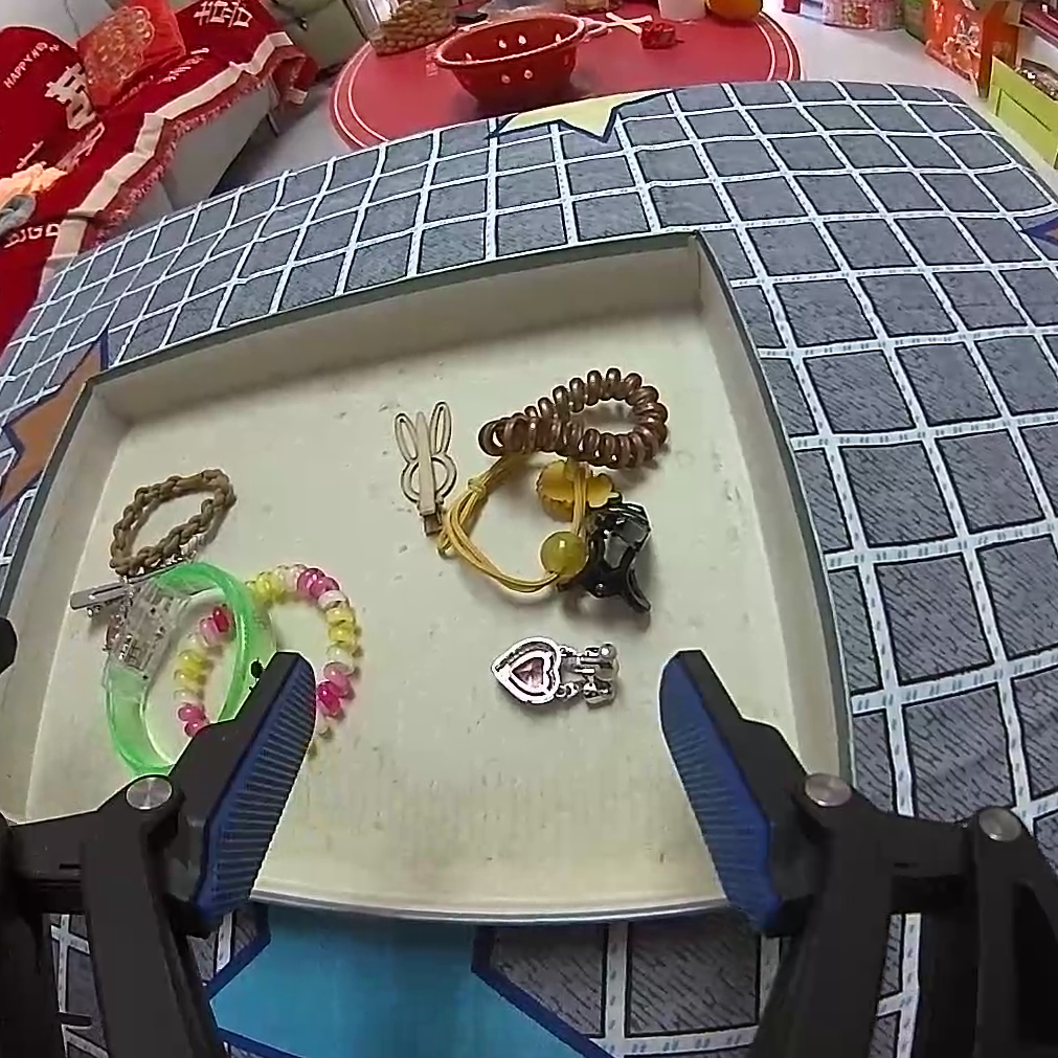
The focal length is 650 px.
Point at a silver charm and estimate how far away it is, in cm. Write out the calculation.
Position in the image: (540, 672)
Opposite edges: (492, 670), (616, 673)
Apparent span = sqrt((616 - 492)**2 + (673 - 670)**2) = 124 px
Physical span ~ 3.5 cm
Depth = focal length * physical span / apparent span = 650 * 3.5 / 124 = 18.3 cm
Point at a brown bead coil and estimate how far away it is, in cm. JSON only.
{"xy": [545, 426], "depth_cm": 20.2}
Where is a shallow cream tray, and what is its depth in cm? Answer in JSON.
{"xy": [447, 800], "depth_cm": 16.3}
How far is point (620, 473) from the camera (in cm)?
20.4
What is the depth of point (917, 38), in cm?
143.9
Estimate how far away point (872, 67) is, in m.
1.37
